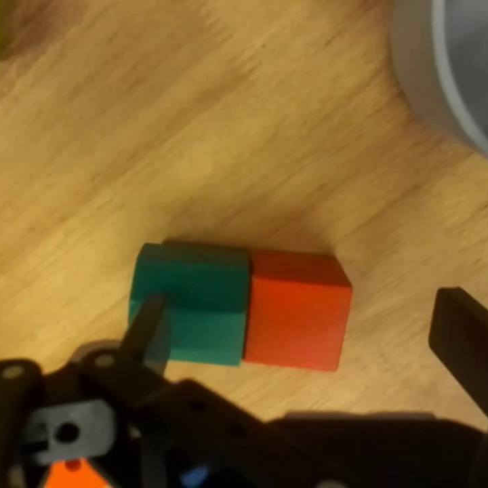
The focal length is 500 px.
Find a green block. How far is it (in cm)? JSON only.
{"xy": [198, 273], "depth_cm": 16.2}
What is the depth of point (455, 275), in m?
0.184
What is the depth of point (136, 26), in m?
0.164
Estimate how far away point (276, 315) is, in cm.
16.4
